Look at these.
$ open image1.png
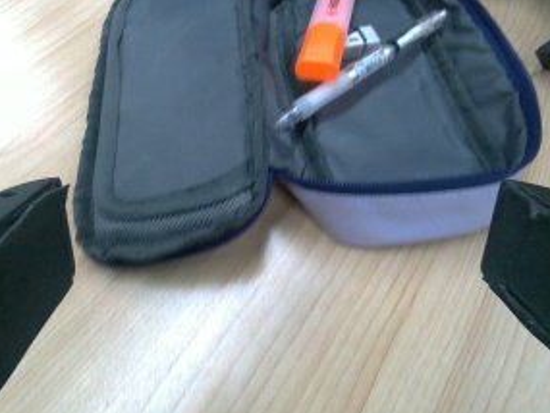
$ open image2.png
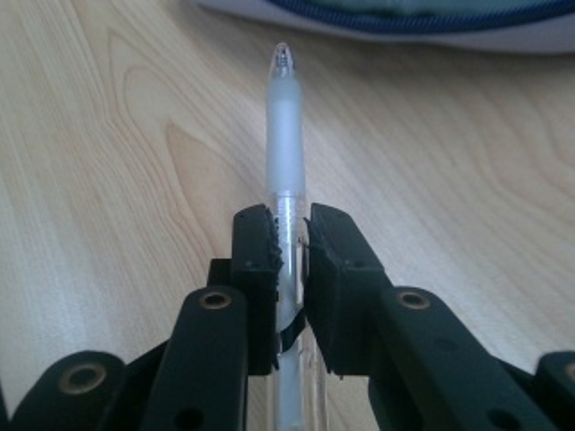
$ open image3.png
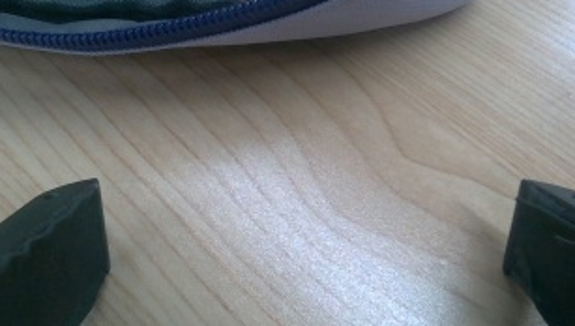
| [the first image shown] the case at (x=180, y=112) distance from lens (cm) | 22 |
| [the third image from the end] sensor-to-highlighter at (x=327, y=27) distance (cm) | 25 |
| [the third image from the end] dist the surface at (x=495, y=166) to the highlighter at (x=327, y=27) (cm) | 12 |
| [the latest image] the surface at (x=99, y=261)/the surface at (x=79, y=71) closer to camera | surface at (x=99, y=261) |
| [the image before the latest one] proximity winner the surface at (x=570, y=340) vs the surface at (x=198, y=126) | surface at (x=570, y=340) |
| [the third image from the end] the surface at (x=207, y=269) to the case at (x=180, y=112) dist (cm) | 8 |
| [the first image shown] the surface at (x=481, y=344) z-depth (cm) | 19 |
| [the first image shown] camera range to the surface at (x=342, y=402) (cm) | 18 |
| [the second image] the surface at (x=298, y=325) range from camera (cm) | 9 |
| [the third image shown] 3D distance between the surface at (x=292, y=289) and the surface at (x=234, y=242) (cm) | 2 |
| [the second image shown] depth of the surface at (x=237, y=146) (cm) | 17 |
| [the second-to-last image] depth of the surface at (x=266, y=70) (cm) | 18 |
